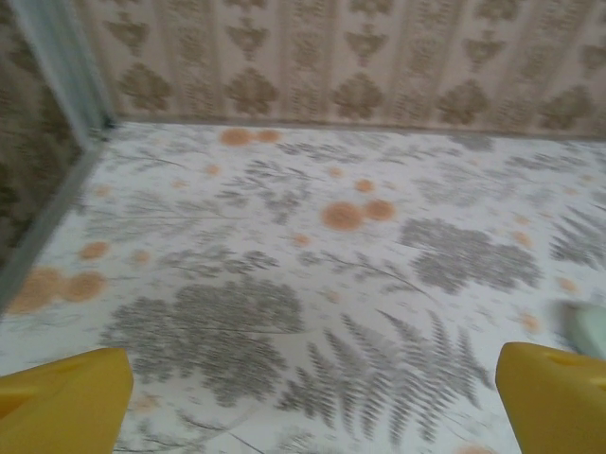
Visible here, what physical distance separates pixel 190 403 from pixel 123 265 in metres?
0.142

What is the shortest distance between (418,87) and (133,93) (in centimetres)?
38.3

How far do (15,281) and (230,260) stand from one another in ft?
0.602

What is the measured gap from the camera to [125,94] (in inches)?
19.67

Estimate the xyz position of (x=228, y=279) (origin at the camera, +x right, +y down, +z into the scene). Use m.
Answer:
(-0.068, 0.045, 0.322)

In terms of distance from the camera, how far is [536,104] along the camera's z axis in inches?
19.39

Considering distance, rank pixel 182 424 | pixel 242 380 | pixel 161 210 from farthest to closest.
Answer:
1. pixel 161 210
2. pixel 242 380
3. pixel 182 424

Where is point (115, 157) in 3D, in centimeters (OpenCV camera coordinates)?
(-22.2, -8.2, 42.8)

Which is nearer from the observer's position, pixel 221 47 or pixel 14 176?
pixel 14 176

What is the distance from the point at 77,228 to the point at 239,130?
0.221 meters

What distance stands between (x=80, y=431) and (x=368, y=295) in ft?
0.867

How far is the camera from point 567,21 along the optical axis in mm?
419

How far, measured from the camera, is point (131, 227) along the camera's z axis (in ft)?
1.176

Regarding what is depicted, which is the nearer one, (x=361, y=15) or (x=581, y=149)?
(x=361, y=15)

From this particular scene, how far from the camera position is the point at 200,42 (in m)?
0.447

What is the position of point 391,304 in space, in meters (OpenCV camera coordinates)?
(0.072, 0.065, 0.311)

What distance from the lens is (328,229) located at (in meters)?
0.365

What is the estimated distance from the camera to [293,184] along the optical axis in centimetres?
40.7

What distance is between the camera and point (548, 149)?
1.545ft

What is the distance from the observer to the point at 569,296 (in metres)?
0.322

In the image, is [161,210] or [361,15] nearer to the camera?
[161,210]

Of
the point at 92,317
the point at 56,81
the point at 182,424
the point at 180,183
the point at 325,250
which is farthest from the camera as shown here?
the point at 56,81

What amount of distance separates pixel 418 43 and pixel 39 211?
19.36 inches
